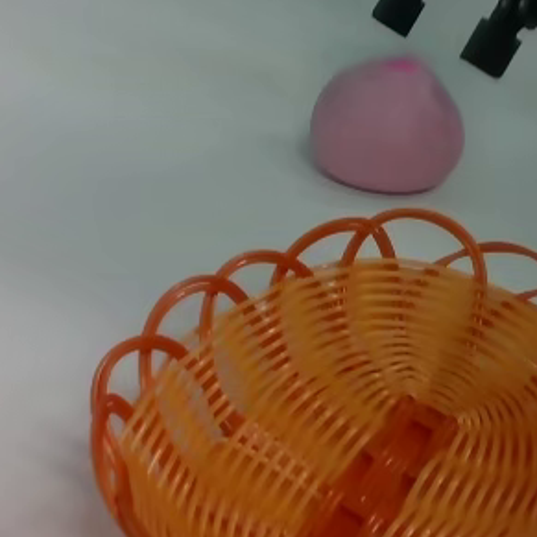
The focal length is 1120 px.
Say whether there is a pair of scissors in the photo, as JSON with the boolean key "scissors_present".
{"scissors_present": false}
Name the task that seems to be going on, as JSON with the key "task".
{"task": "picking up the pink object, likely to put it in the basket"}
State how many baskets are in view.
One basket
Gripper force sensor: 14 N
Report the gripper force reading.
14 N
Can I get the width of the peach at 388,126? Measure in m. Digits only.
0.060
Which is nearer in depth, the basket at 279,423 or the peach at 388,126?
basket
